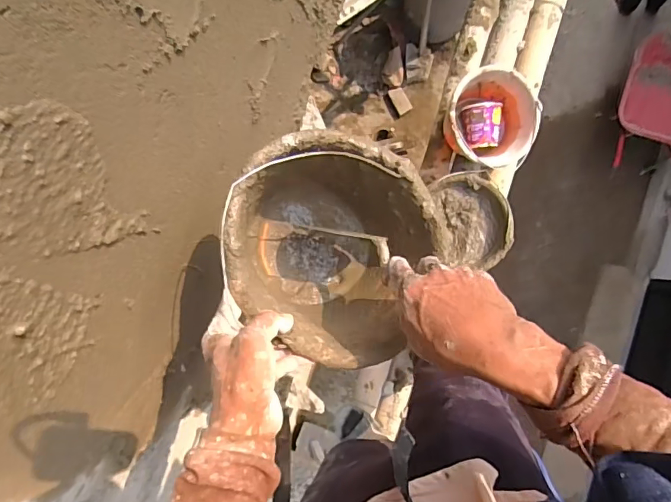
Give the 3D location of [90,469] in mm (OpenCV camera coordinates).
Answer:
(-276, 247, 535)

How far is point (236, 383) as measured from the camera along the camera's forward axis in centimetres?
40.2

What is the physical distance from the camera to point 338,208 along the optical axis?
65.3cm

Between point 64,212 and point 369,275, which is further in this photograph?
point 369,275

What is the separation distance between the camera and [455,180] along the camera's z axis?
117.5 centimetres

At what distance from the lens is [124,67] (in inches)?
14.64

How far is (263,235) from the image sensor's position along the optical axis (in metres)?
0.643

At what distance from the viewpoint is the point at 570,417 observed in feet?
1.105

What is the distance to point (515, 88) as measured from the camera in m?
1.190

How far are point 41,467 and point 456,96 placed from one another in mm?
1092

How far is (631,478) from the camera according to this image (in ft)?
0.581

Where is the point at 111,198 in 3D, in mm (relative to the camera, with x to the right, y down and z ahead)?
(-193, -46, 408)

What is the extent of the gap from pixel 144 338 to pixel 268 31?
43.0 centimetres

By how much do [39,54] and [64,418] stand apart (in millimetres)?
332

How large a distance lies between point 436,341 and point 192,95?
13.67 inches

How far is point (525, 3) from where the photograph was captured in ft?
4.294

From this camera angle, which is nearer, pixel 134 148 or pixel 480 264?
pixel 134 148

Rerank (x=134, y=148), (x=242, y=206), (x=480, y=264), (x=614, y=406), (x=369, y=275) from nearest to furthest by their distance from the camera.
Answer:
(x=614, y=406)
(x=134, y=148)
(x=242, y=206)
(x=369, y=275)
(x=480, y=264)

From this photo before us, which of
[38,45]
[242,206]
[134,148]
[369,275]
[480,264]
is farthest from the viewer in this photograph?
[480,264]

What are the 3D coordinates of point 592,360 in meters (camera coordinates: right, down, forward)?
(0.190, 0.081, 0.351)

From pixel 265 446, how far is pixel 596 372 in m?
0.270

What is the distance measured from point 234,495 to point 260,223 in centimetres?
34.8
